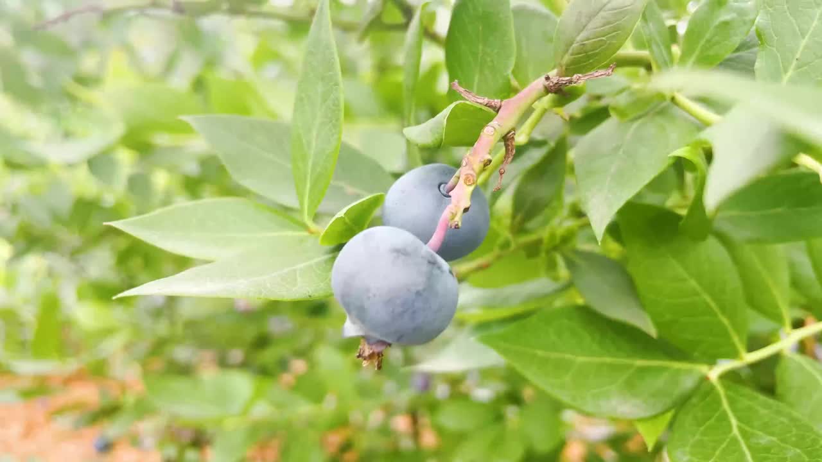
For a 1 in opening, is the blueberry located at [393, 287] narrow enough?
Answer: yes
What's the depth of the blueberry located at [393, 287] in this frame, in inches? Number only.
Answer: 3.5
